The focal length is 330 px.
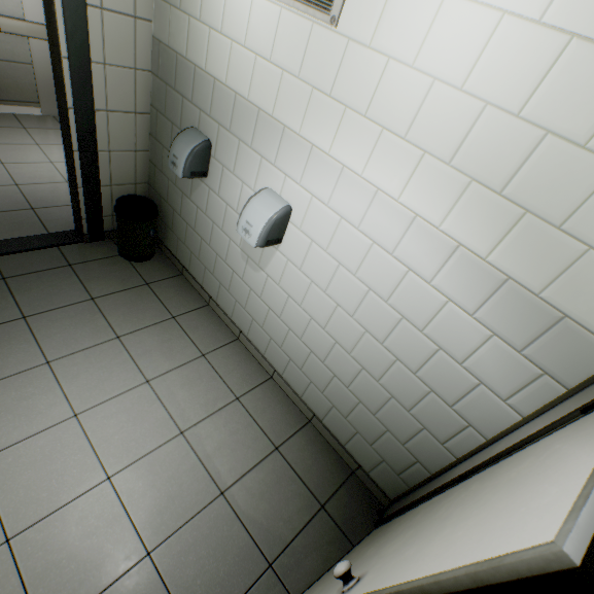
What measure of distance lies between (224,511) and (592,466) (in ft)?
6.57

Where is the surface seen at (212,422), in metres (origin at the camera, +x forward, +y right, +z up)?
(2.44, -0.64, -0.95)

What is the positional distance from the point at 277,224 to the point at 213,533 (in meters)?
1.96

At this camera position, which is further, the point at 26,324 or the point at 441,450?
the point at 26,324

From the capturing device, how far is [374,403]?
7.20 feet

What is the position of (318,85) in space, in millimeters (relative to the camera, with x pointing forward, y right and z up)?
(1809, 114, 1128)

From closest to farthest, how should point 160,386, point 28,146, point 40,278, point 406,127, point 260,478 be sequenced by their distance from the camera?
point 406,127 < point 260,478 < point 160,386 < point 40,278 < point 28,146

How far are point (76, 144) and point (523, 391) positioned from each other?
3.60 meters

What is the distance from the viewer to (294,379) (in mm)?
2716

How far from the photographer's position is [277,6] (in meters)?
1.84

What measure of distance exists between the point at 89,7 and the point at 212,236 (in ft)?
5.67

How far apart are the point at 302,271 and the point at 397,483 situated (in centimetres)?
162

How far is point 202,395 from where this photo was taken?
8.43 feet

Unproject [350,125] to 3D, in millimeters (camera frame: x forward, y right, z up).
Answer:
(1749, 276, 890)

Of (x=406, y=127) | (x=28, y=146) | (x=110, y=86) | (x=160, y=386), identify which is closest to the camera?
(x=406, y=127)

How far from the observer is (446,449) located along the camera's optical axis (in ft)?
6.29

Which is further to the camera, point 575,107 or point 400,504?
point 400,504

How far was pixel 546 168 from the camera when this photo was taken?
1.27m

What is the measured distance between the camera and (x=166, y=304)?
3.13 metres

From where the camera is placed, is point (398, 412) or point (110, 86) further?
point (110, 86)

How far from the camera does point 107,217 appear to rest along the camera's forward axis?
133 inches

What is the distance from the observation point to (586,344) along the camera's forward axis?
1335mm

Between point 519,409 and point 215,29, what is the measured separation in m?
2.84
